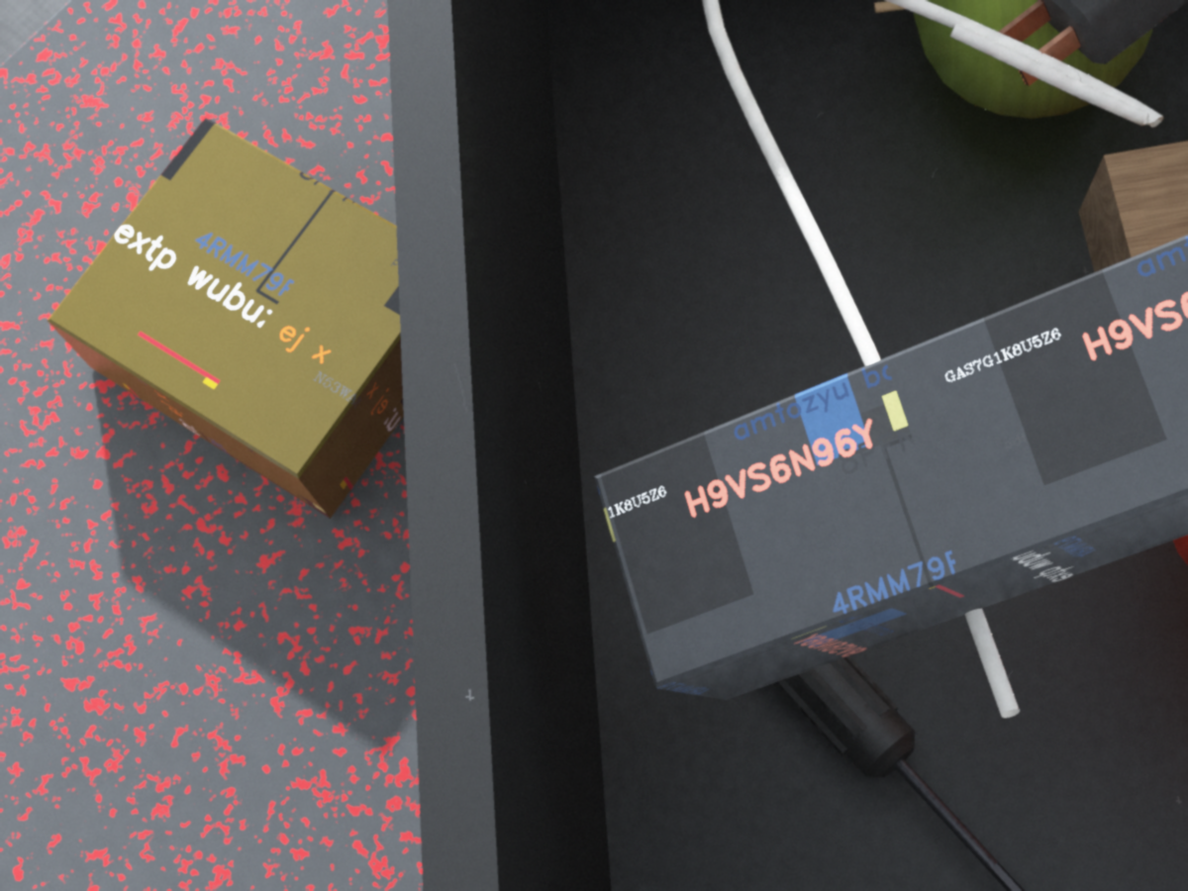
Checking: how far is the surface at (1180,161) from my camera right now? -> About 460 mm
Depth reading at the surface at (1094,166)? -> About 540 mm
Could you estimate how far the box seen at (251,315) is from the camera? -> About 523 mm
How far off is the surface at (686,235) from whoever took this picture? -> About 549 mm
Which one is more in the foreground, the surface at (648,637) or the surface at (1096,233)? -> The surface at (648,637)
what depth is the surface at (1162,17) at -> About 474 mm
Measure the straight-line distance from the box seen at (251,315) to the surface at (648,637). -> About 196 mm
